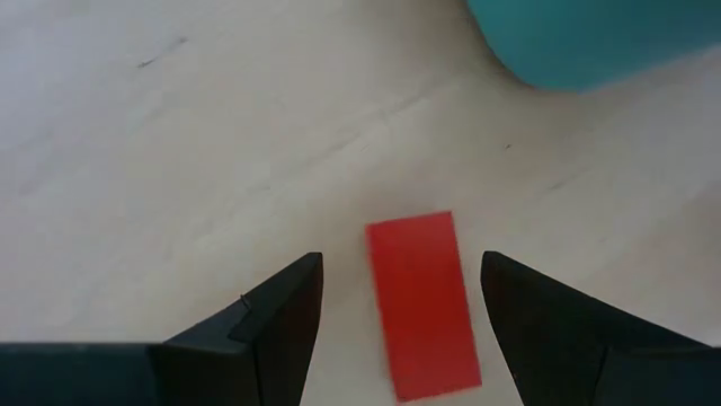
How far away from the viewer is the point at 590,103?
0.495 ft

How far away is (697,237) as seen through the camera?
0.499 ft

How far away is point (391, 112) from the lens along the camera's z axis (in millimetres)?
147

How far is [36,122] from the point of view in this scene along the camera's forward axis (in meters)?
0.133

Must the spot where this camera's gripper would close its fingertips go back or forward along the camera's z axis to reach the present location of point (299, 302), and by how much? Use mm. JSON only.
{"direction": "back", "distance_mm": 29}

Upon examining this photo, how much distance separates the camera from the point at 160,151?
0.449ft

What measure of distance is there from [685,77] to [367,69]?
0.453 feet

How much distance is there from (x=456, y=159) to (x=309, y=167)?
0.060 metres

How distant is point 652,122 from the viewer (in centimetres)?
15.2

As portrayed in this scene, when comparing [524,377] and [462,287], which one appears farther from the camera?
[462,287]

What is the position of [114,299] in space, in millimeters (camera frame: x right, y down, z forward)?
(-92, 34, 133)

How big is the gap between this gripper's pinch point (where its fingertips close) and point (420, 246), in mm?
20

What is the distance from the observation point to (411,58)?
14.8 cm

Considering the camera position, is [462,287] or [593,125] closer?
[462,287]

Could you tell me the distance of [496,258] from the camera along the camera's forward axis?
3.85 inches

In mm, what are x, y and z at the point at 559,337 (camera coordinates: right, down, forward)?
(35, 23, 64)

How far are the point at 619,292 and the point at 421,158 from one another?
99mm

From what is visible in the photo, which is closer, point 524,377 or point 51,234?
point 524,377

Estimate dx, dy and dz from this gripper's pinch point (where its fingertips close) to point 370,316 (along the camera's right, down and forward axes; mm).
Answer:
(-8, 24, 33)

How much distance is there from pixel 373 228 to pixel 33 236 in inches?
4.88

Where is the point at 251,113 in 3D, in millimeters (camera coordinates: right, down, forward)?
(-43, -36, 141)

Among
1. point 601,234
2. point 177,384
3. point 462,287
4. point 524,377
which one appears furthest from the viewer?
point 601,234

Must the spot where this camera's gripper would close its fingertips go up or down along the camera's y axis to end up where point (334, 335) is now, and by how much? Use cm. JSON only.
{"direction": "down", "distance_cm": 3.1}

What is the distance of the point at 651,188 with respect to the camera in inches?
5.95

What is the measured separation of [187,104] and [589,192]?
0.165 metres

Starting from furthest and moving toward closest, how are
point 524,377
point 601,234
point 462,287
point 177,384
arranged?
point 601,234 → point 462,287 → point 524,377 → point 177,384

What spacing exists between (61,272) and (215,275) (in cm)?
5.5
